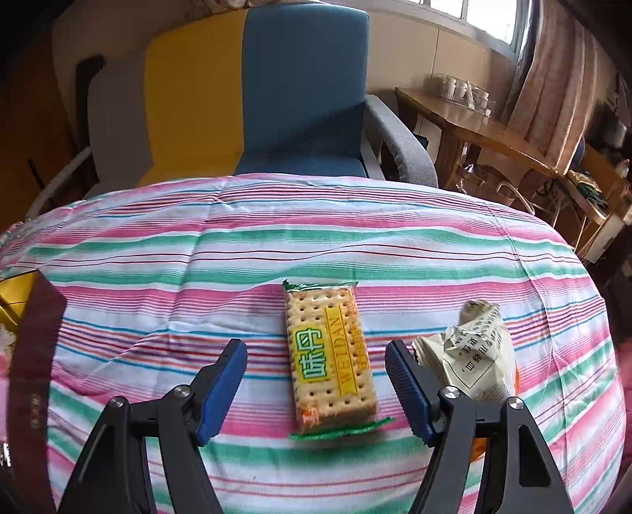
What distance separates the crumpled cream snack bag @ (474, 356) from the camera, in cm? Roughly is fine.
Maybe 10cm.
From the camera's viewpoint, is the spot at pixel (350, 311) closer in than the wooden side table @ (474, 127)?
yes
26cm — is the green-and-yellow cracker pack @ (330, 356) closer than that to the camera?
yes
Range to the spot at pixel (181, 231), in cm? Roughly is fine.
22cm, roughly.
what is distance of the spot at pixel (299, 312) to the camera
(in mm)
I'd say 154mm.
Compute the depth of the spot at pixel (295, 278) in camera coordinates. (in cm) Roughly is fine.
19cm or so.
